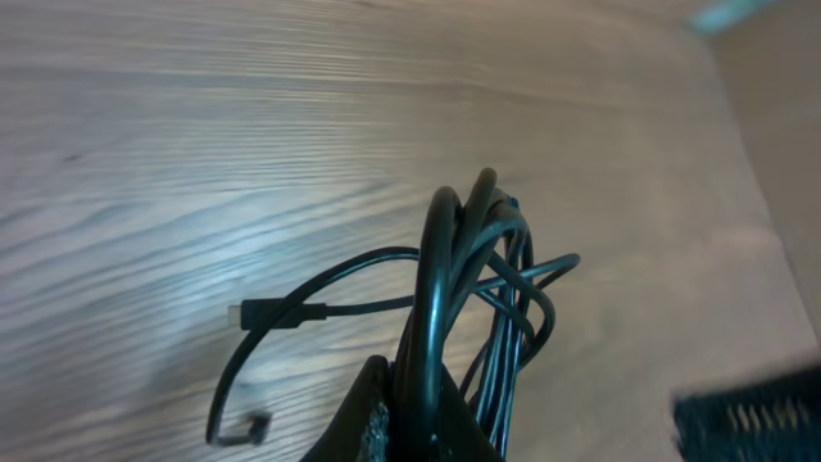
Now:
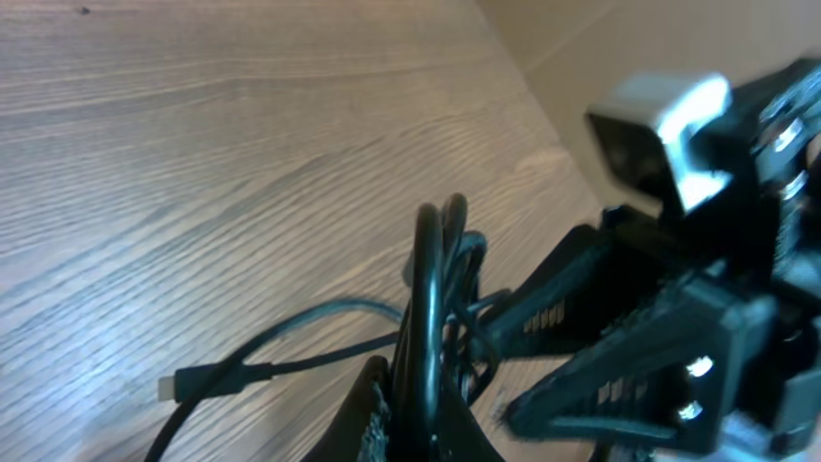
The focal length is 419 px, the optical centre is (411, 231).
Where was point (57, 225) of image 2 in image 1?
[301, 175]
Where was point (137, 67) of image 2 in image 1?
[390, 56]
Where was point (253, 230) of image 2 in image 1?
hidden
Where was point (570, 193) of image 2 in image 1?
[770, 287]
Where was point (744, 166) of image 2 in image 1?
out of view
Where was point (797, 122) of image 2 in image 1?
out of view
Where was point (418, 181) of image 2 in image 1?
[605, 225]
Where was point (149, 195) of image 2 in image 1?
[371, 169]
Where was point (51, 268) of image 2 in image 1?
[288, 210]
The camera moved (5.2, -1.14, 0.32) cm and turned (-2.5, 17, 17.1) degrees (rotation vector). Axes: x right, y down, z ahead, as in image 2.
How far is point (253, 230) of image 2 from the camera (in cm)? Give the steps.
Match in image 1: hidden, so can't triangulate
Estimated depth ≈ 36.0 cm
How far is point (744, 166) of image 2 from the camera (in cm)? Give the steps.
Match in image 1: out of view, so can't triangulate
Estimated depth ≈ 13.0 cm
